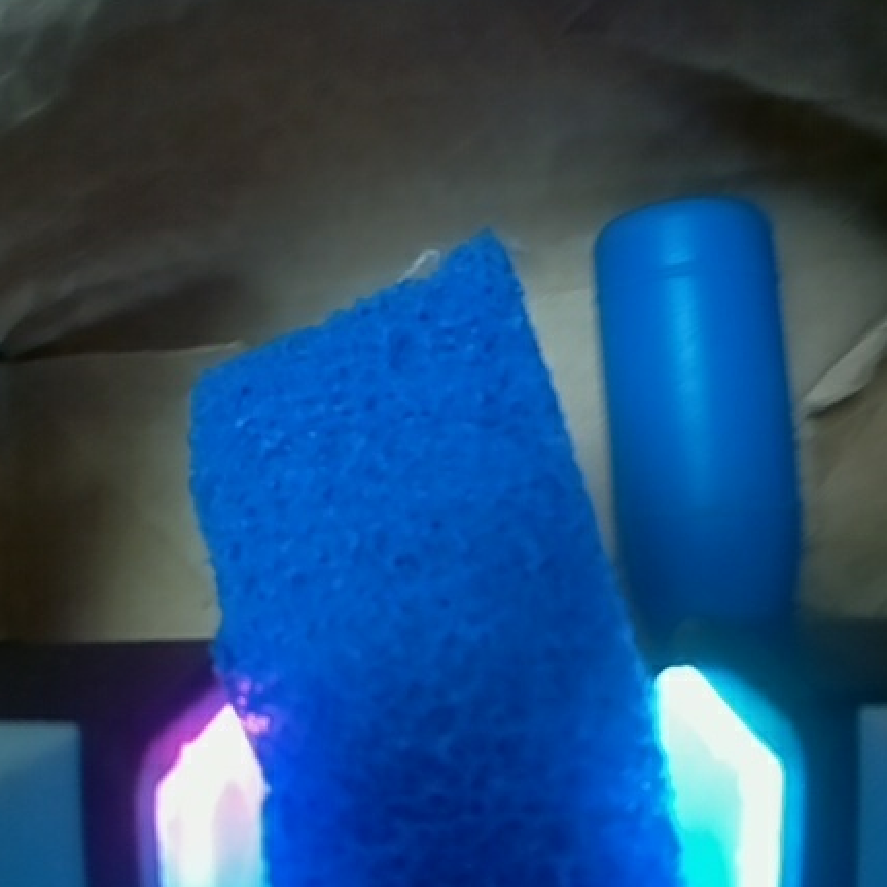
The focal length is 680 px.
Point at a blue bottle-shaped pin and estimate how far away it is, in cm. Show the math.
Location: (706, 497)
Endpoints: (610, 423), (790, 407)
Apparent span = √((790 − 610)² + (423 − 407)²) = 181 px
Actual span ≈ 3.1 cm
Depth = focal length × actual span ÷ apparent span = 680 × 3.1 ÷ 181 = 11.6 cm
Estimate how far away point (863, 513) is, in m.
0.13
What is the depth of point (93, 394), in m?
0.17
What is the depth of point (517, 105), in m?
0.13
